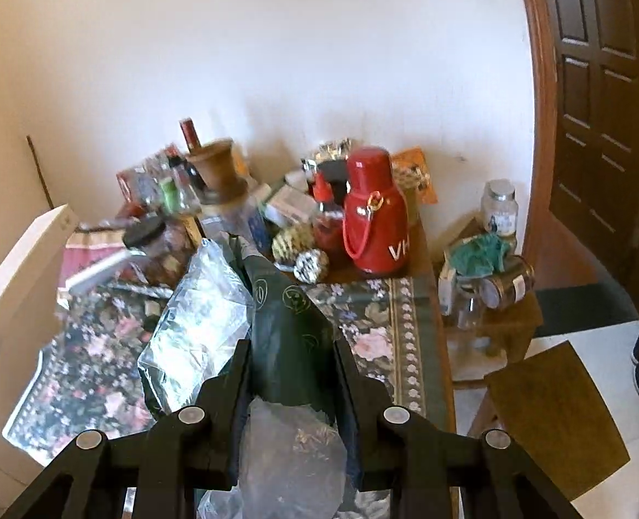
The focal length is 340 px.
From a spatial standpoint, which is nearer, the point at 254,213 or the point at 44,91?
the point at 254,213

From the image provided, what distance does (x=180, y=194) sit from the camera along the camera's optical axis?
0.641 metres

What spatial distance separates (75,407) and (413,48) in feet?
3.151

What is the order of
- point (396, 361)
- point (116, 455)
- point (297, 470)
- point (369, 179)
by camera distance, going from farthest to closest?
point (369, 179) > point (396, 361) > point (297, 470) > point (116, 455)

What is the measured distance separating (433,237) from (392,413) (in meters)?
0.878

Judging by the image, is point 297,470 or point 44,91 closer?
point 297,470

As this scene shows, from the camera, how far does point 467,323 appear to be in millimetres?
765

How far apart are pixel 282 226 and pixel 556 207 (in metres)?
1.816

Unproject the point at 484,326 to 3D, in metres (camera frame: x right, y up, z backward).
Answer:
(0.406, -0.158, -0.742)

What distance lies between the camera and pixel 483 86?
2.079 ft

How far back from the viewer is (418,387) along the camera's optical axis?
374 millimetres

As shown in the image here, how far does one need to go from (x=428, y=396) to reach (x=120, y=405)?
0.445m

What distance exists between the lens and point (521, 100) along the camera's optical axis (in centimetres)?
63.1

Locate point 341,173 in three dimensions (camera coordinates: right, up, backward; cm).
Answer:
(3.7, 14.0, -53.6)

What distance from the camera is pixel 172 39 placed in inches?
24.75

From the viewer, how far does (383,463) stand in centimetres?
6.5

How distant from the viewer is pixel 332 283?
0.552 meters

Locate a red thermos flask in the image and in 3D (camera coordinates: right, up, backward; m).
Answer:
[374,218], at (0.078, 0.058, -0.471)
